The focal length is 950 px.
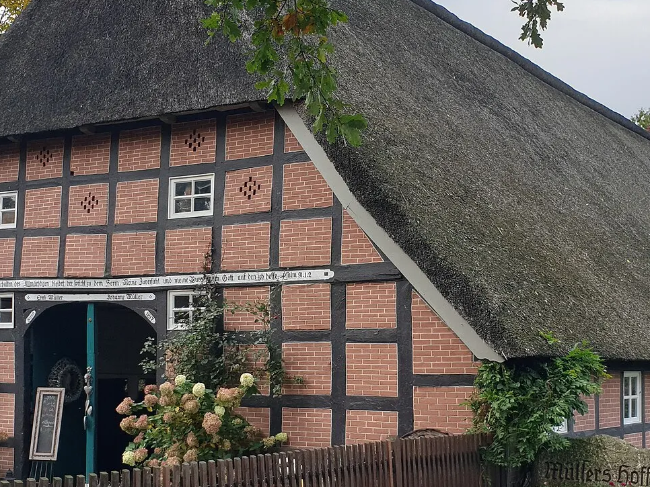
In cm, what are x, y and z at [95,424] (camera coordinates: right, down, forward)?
(-350, 278, 1428)

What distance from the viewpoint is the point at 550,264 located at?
12272 mm

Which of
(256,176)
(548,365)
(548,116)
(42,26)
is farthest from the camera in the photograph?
(548,116)

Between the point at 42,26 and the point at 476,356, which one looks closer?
the point at 476,356

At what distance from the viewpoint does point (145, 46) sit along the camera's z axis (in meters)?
13.4

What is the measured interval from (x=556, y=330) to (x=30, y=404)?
7.88m

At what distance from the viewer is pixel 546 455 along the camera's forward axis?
10235 millimetres

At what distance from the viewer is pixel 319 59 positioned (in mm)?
6057

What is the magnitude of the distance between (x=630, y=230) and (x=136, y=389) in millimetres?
9273

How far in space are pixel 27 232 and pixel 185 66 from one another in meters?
3.72

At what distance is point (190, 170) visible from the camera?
1294 centimetres

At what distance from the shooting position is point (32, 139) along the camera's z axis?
1424cm

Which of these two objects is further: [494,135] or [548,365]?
[494,135]

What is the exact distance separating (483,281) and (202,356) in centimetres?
369

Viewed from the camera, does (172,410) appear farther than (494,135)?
No

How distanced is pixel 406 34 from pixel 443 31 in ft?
7.83

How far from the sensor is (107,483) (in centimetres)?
637

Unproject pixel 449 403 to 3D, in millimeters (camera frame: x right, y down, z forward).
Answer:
(1405, 1820, 10677)

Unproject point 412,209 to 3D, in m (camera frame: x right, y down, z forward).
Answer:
(1.00, -0.39, 10.87)

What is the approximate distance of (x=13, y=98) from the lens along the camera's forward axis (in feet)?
46.5

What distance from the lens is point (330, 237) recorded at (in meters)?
11.6

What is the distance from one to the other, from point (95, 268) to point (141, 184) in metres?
1.39

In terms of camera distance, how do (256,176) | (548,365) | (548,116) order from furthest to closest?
(548,116), (256,176), (548,365)
